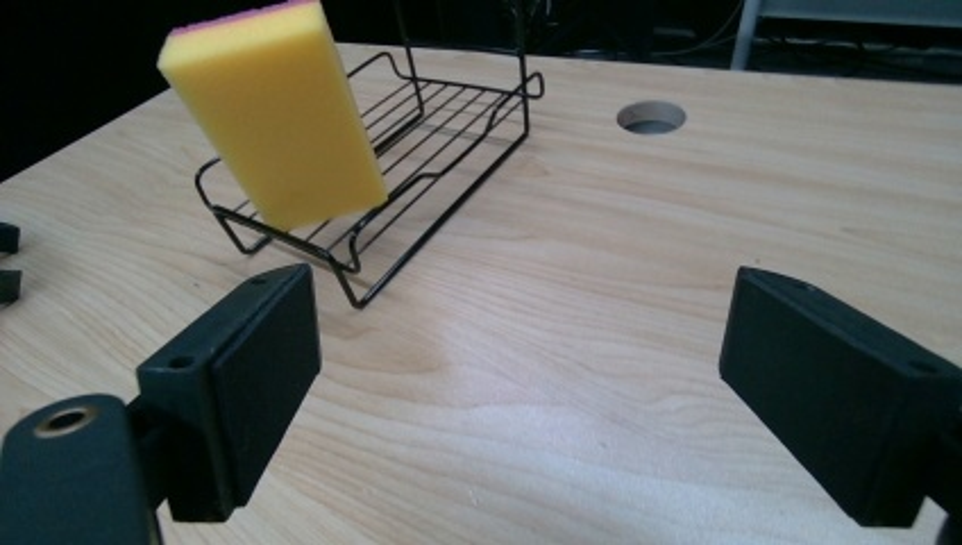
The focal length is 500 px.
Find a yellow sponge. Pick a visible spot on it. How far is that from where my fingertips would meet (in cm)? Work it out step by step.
Where the fingertips would meet: at (519, 301), depth ~ 11.2 cm
Yellow sponge: at (252, 69), depth ~ 20.8 cm
Ahead = object depth - fingertip depth = 20.8 - 11.2 = 9.6 cm
Right of the fingertips ~ -10.5 cm
Down from the fingertips ~ -9.2 cm
Straight-line distance = sqrt(ahead**2 + right**2 + down**2) = sqrt(9.6**2 + (-10.5)**2 + (-9.2)**2) = 16.9 cm
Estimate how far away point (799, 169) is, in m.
0.302
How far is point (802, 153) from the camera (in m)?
0.313
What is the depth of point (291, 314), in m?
0.085
